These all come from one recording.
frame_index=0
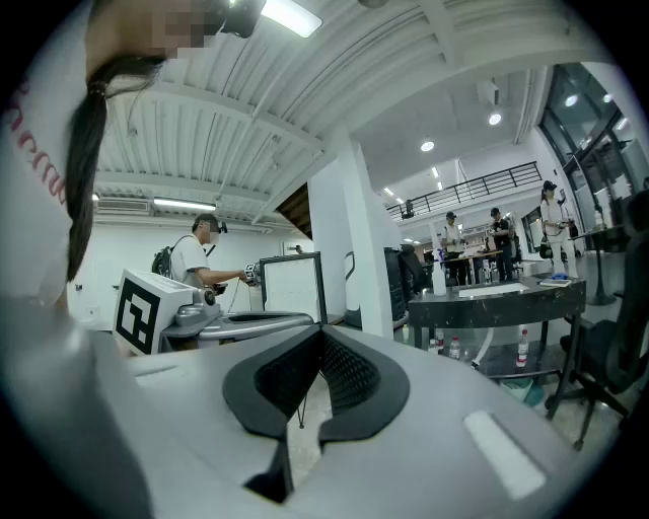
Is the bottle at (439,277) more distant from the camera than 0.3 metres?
yes
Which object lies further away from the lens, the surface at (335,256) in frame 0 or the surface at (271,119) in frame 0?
the surface at (335,256) in frame 0
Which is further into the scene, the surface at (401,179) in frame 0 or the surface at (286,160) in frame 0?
the surface at (401,179) in frame 0
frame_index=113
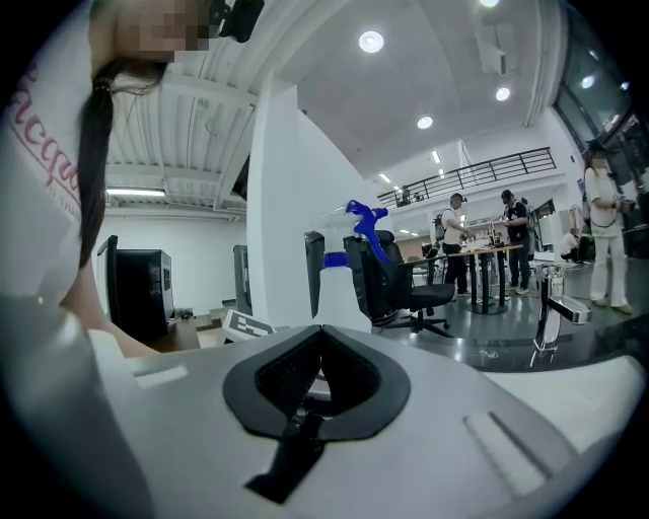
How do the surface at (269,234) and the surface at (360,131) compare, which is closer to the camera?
the surface at (269,234)
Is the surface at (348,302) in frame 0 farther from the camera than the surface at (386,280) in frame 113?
yes
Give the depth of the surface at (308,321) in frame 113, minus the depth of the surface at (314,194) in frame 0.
-1.43 metres
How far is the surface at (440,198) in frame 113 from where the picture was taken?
4.00 metres
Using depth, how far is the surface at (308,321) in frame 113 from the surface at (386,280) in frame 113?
0.85 metres
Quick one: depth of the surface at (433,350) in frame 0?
0.73 metres
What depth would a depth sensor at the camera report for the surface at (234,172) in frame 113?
1.92 metres
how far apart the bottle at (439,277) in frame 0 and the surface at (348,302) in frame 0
1.28 metres
